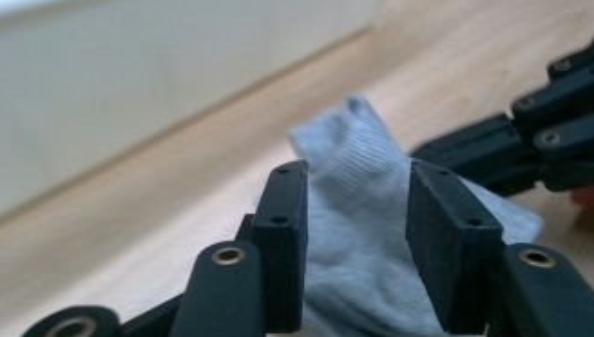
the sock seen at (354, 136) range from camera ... 4.9in.
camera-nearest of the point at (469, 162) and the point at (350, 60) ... The point at (469, 162).
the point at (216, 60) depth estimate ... 7.2in.
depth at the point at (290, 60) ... 8.8in.
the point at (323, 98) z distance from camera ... 8.6in.
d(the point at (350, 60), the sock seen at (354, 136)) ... 5.3in.
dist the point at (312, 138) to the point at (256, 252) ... 2.9in.
